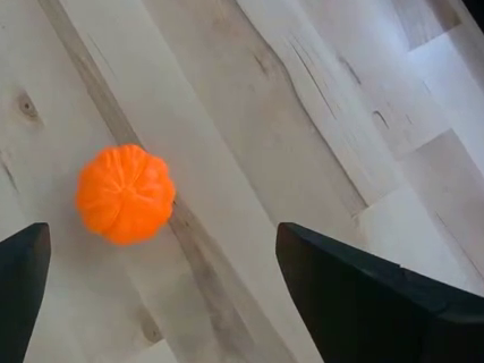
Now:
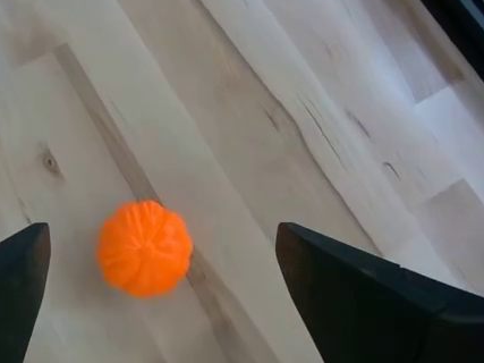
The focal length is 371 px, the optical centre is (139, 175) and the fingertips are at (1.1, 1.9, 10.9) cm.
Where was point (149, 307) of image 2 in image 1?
[129, 254]
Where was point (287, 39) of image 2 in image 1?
out of view
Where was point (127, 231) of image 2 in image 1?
[107, 176]
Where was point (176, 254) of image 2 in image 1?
[158, 199]
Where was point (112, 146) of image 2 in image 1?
[93, 89]
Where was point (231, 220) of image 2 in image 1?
[216, 168]
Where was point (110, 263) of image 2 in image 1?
[90, 208]
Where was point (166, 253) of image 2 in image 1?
[148, 198]
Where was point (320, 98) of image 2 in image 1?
[312, 42]
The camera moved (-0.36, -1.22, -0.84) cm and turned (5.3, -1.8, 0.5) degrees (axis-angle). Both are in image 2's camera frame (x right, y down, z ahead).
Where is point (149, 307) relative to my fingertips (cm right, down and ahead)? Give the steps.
In image 1: (129, 254)
Lens distortion: small, but the shift is too small to rely on once the turn is undone
Depth by eye ≈ 21.6 cm
Right of the camera = (x - centre x) · depth / focal length = (149 - 139) · 21.6 / 371 = 0.6 cm
Down from the camera = (y - centre y) · depth / focal length = (307 - 175) · 21.6 / 371 = 7.7 cm
From the fingertips = (right, down, depth) - fingertips = (0.6, 7.7, 21.6) - (1.1, 1.9, 10.9) = (-0.5, 5.8, 10.7) cm
Would the fingertips close on that exact spot? no
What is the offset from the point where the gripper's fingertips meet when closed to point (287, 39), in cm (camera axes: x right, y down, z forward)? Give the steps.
In image 1: out of view, so can't triangulate
Depth by eye ≈ 24.9 cm
Right of the camera ≈ 10.0 cm
Down from the camera ≈ -9.3 cm
From the fingertips = (right, down, depth) - fingertips = (10.0, -9.3, 24.9) - (1.1, 1.9, 10.9) = (8.9, -11.2, 14.0) cm
Would the fingertips close on that exact spot? no
